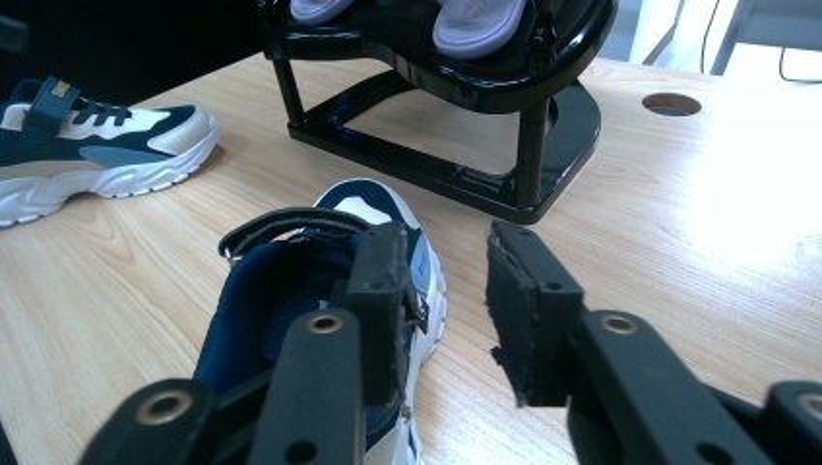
Based on this photo, what's the distance between the sneaker near <80, 146> and the strap near <55, 97>? I need it in centimeters. Return JSON.
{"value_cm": 3.9}

Depth to the sneaker near <80, 146>, please. I need it in centimeters. Return JSON.
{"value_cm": 34.2}

Next: overall length of the strap near <55, 97>. I need it in centimeters. Return JSON.
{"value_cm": 5.0}

